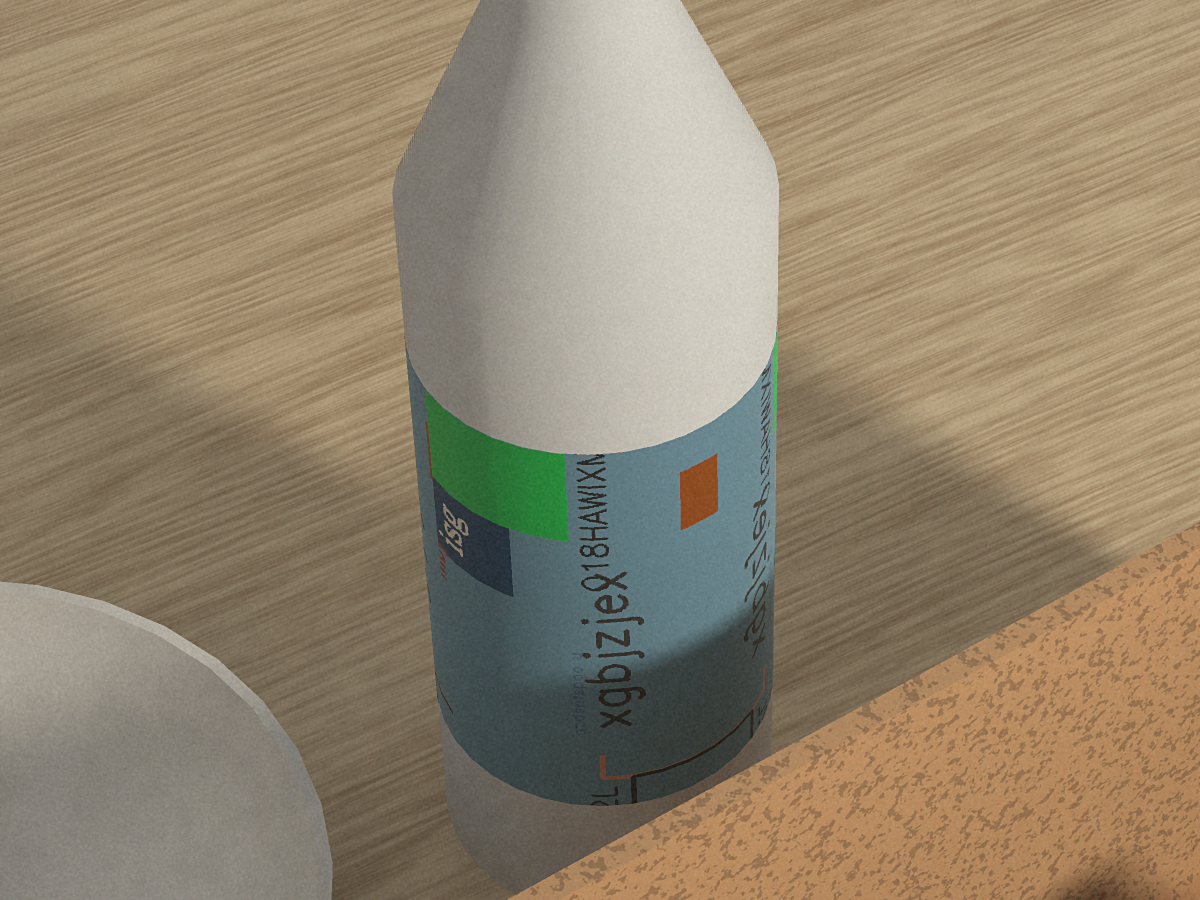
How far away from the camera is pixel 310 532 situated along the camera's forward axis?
891 mm

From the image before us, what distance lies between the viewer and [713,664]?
0.76m

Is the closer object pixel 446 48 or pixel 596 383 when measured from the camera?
pixel 596 383

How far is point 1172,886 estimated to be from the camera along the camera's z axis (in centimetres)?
80.3

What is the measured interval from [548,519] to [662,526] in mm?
23

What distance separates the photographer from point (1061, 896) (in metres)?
0.78

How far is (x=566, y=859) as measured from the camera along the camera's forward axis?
0.79 metres

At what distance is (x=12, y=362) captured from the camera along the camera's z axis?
937 mm

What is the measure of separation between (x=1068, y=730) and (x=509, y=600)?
0.12 meters

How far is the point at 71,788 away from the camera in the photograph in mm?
821

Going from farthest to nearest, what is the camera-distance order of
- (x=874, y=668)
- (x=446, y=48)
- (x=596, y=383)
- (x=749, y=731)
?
(x=446, y=48)
(x=874, y=668)
(x=749, y=731)
(x=596, y=383)

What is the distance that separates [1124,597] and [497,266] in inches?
5.72

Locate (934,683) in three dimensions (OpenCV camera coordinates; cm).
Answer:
(6.5, 4.6, 69.4)

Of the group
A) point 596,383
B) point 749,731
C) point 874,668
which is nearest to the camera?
point 596,383

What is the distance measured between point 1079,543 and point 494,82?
0.28 metres

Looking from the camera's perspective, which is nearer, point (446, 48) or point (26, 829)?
point (26, 829)

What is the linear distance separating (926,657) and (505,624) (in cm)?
15.2

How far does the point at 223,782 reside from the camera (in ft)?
2.63

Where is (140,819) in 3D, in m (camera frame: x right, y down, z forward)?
(-0.105, 0.084, 0.813)

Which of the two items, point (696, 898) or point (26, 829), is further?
point (26, 829)

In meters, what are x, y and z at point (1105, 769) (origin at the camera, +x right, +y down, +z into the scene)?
(0.107, 0.067, 0.751)

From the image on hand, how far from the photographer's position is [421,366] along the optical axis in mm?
709

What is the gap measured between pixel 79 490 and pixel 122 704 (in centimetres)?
10.0
